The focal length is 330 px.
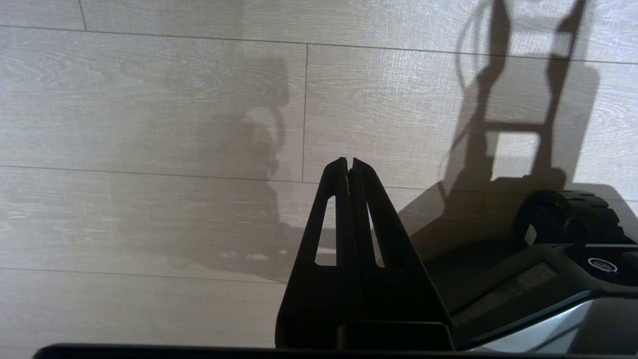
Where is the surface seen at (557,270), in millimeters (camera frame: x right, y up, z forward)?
(226, -85, 309)

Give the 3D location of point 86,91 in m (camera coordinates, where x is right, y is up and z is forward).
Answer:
(-0.338, 0.130, 0.460)

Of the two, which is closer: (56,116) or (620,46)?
(620,46)

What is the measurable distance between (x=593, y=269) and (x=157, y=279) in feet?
2.084

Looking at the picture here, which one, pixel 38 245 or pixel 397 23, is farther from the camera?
pixel 38 245

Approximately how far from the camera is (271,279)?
0.583 m

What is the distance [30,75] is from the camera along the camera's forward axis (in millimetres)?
453

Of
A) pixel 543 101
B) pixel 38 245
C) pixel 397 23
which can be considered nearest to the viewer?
pixel 397 23

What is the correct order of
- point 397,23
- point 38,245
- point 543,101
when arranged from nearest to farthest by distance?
point 397,23
point 543,101
point 38,245

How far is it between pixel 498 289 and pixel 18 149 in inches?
27.39

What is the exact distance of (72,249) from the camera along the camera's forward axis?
57.0 centimetres

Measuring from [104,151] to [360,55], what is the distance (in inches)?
16.13

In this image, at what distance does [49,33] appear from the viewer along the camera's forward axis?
1.414 feet

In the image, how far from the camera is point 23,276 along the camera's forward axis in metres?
0.596

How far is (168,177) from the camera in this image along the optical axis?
0.510 meters

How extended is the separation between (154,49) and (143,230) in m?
0.296

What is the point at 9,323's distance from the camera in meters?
0.642

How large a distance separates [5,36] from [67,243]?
33.1cm

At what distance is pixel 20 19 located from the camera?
1.395 ft

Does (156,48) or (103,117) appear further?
(103,117)

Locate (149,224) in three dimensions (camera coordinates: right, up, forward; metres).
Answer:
(-0.292, -0.070, 0.545)

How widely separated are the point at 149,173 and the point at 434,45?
45.9 cm

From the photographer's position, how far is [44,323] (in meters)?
0.642
